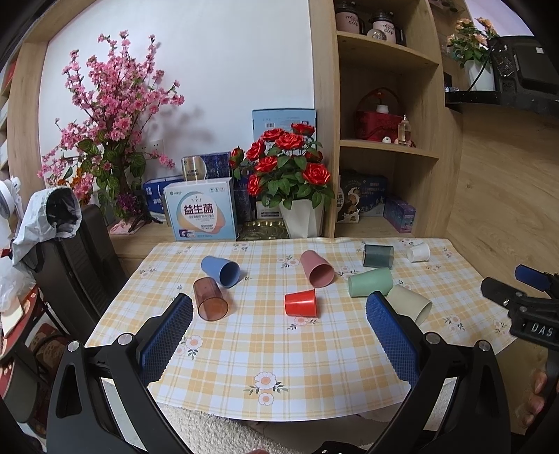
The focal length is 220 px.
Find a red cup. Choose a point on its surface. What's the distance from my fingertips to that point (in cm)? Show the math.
Where the fingertips would meet: pixel (277, 288), depth ≈ 13.1 cm
Red cup: pixel (301, 303), depth ≈ 43.8 cm
Ahead = object depth - fingertip depth = 43.8 - 13.1 = 30.7 cm
Right of the fingertips ≈ 5.0 cm
Down from the fingertips ≈ 11.6 cm
Total distance = √(ahead² + right² + down²) = √(30.7² + 5.0² + 11.6²) = 33.2 cm
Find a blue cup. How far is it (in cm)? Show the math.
Pixel: (226, 271)
Edges: (206, 256), (238, 281)
Apparent span = √((238 - 206)² + (281 - 256)²) = 41 px
True span ≈ 11.6 cm
Depth = focal length × true span / apparent span = 220 × 11.6 / 41 = 62.2 cm
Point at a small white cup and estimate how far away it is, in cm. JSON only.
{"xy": [420, 253], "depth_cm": 59.7}
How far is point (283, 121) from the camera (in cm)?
83.6
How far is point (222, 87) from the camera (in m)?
0.831
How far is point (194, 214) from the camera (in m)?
0.810
